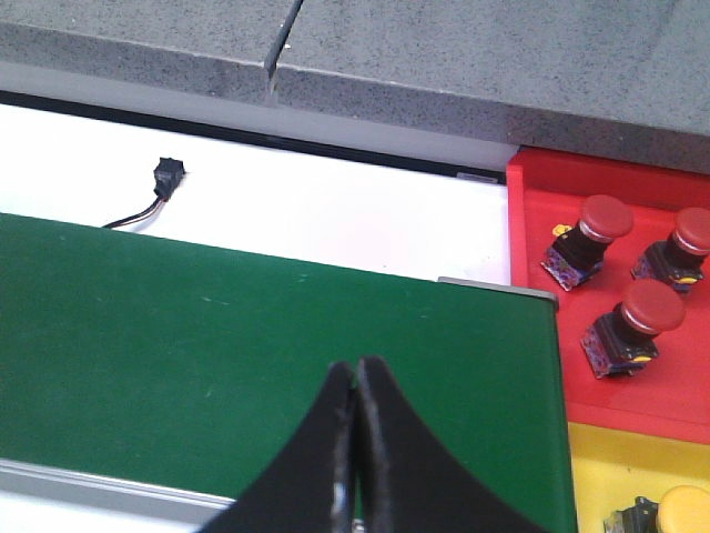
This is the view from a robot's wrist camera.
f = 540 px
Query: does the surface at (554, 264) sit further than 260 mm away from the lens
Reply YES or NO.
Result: YES
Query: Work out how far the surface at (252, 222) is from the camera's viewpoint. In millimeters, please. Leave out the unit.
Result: 464
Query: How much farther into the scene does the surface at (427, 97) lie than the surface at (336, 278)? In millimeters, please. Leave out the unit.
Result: 94
